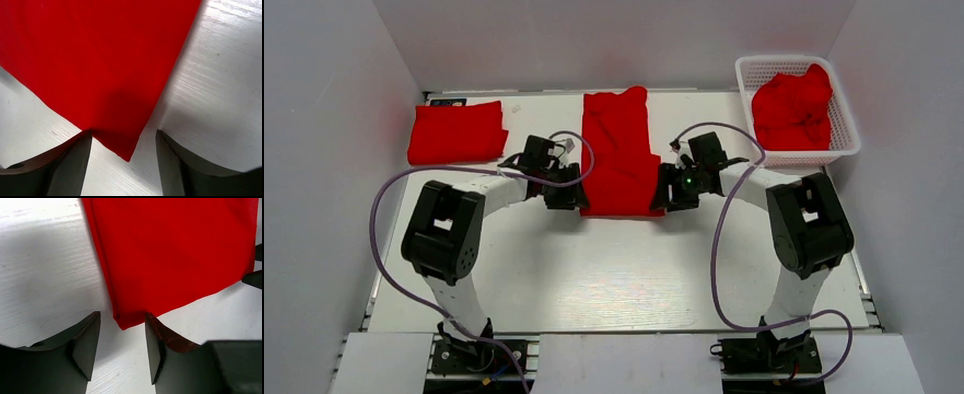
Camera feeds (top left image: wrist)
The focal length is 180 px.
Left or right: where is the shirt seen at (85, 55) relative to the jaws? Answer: The shirt seen at (85, 55)? left.
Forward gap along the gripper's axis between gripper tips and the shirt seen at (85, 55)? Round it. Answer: Roughly 2 in.
